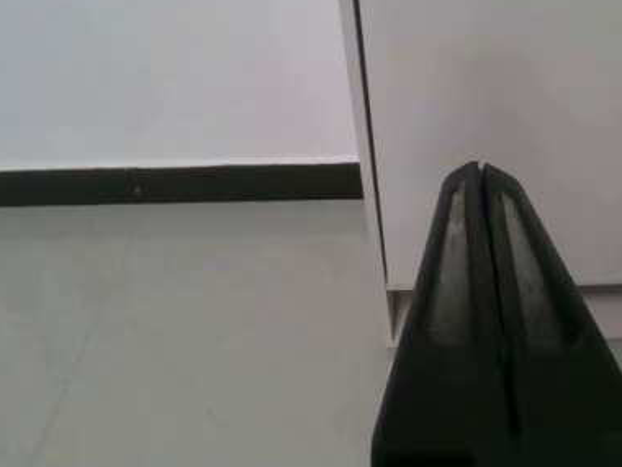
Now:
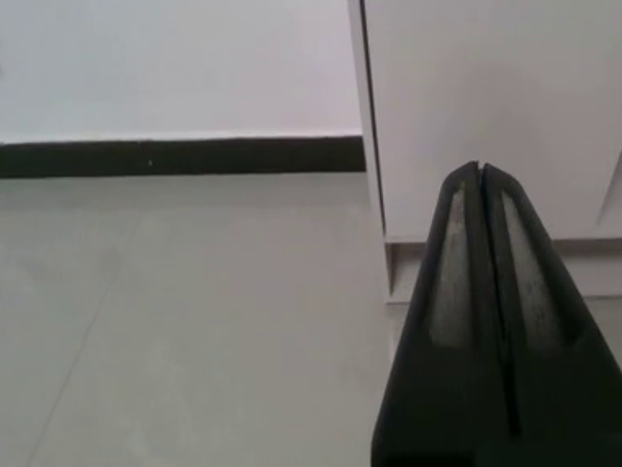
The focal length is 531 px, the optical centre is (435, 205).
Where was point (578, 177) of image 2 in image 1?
[598, 225]
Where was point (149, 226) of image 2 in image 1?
[135, 261]
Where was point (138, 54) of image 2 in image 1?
[120, 80]
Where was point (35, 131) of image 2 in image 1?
[13, 159]
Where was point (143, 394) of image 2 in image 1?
[124, 451]
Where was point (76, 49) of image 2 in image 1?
[54, 75]
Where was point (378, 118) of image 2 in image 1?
[377, 167]
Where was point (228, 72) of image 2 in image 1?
[217, 98]
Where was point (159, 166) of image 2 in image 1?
[146, 194]
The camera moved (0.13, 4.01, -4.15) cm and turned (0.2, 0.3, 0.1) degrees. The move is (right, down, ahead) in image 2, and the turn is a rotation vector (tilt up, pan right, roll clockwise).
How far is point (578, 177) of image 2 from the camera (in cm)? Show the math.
Same point in image 1: (598, 225)
Lens distortion: small
Without the rotation = (598, 225) rotated by (-0.2, -0.3, -0.1) degrees = (595, 227)
Shift in y = 227 - 177 = 50 px
Pixels from centre = 227 - 205 = 22 px
Depth = (focal length · move down - pixels from centre · move ahead) / shift = (531 · 4.01 - 22 · (-4.15)) / 50 = (2129.31 - (-91.3)) / 50 = 2220.61 / 50 = 44.4 cm
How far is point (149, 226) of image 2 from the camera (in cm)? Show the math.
Same point in image 1: (135, 261)
Lens distortion: small
Without the rotation = (135, 261) rotated by (-0.2, -0.3, -0.1) degrees = (131, 264)
Shift in y = 264 - 226 = 38 px
Pixels from centre = 264 - 205 = 59 px
Depth = (focal length · move down - pixels from centre · move ahead) / shift = (531 · 4.01 - 59 · (-4.15)) / 38 = (2129.31 - (-244.85)) / 38 = 2374.16 / 38 = 62.5 cm
